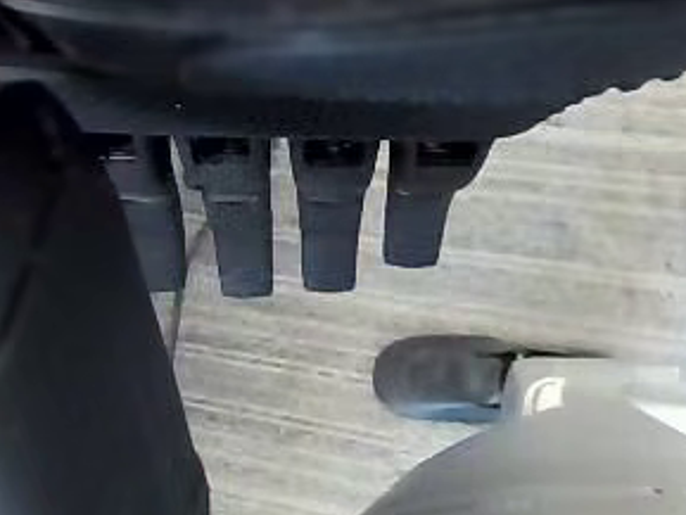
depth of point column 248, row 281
6.5 inches

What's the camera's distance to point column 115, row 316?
2.7 inches

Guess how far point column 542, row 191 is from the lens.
24.7 inches

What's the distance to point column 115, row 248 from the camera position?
2.8 inches

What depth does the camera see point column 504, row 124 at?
3.5 inches

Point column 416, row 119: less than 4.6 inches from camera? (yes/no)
yes

